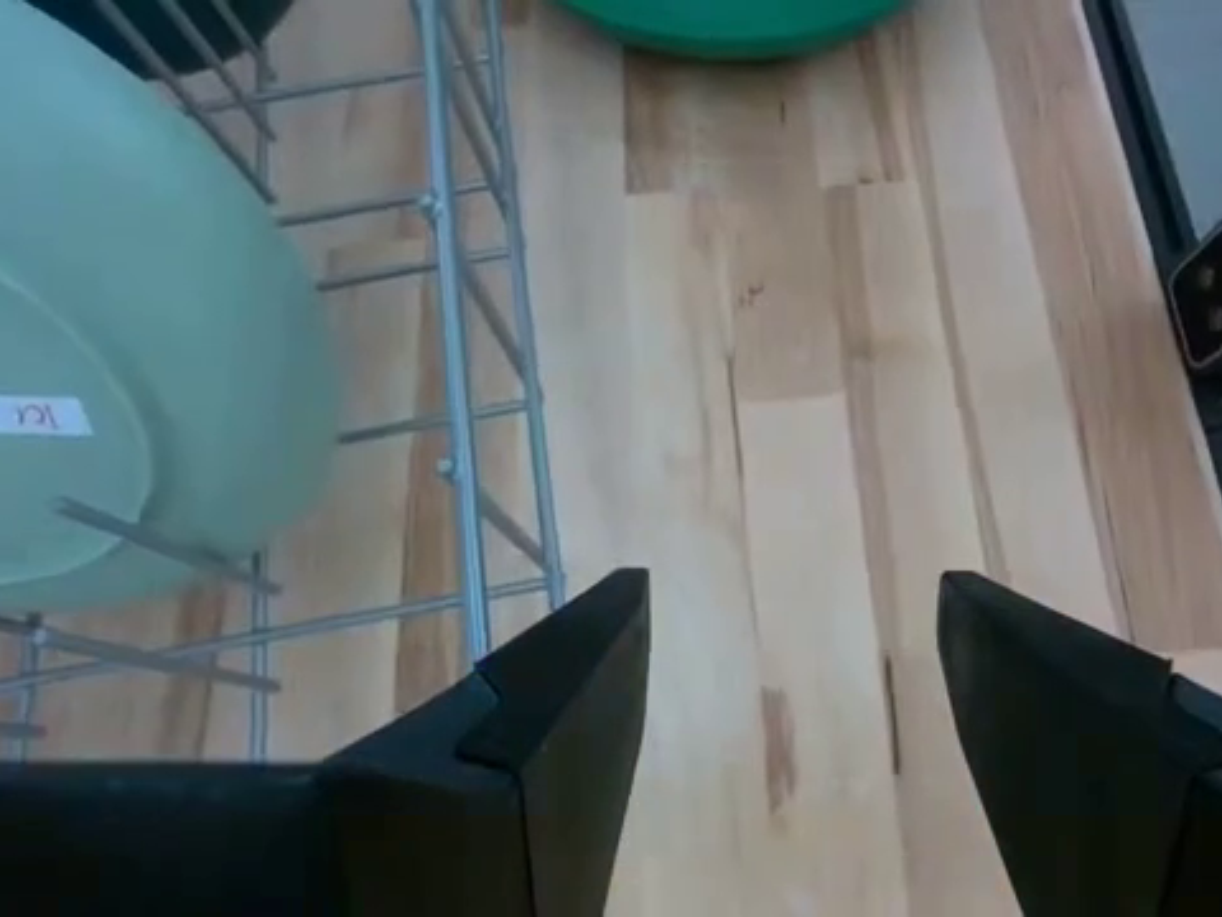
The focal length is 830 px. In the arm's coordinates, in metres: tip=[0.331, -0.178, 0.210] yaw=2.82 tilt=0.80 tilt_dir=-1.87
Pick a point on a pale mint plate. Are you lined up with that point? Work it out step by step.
Pale mint plate: pixel (118, 378)
Going straight down, the gripper lands at: (767, 767)
Gap right in the picture ≈ -0.153 m
Gap up in the picture ≈ 0.071 m
Picture right, in the arm's axes = (cos(yaw), sin(yaw)) = (cos(2.82), sin(2.82)) = (-0.949, 0.316)
Picture up, in the arm's axes = (-sin(yaw), cos(yaw)) = (-0.316, -0.949)
Move = gap right × picture right + gap up × picture up = -0.153 × (-0.949, 0.316) + 0.071 × (-0.316, -0.949) = (0.123, -0.116) m
Target = tip + move = (0.331, -0.178) + (0.123, -0.116) = (0.454, -0.294) m
Distance to move = √(0.123² + (-0.116)²) = 0.169 m
Lined up (within 0.02 m)? 0.169 ≥ 0.02, so no
